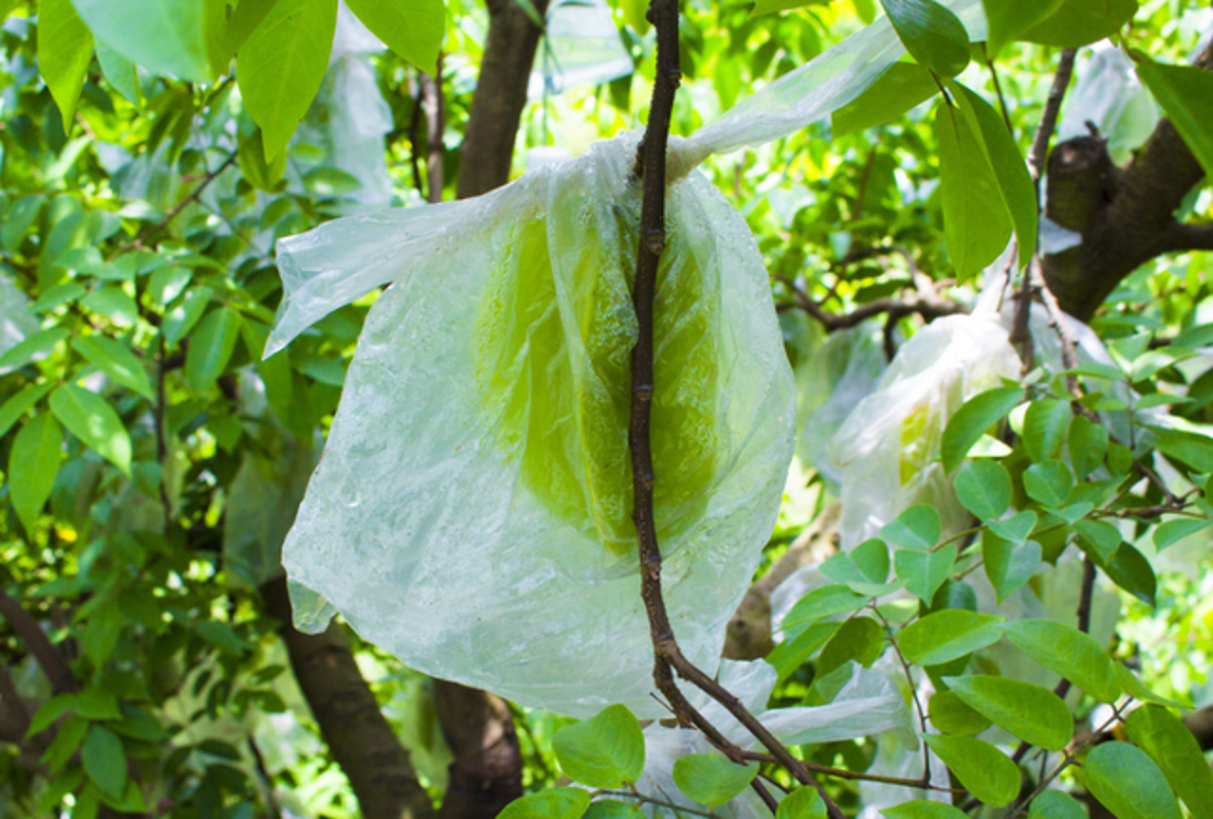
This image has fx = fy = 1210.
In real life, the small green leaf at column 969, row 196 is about 6cm long.
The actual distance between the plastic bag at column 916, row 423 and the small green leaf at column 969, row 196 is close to 43cm.
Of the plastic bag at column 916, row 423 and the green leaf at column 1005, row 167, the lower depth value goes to the green leaf.
